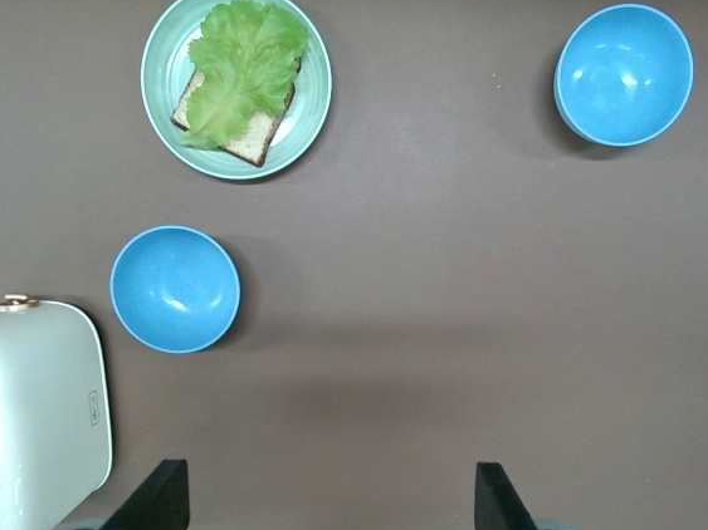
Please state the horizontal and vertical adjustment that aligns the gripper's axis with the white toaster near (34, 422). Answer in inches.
Left: 11.5 inches, then down: 3.3 inches
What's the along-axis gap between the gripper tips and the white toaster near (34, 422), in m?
0.271 meters
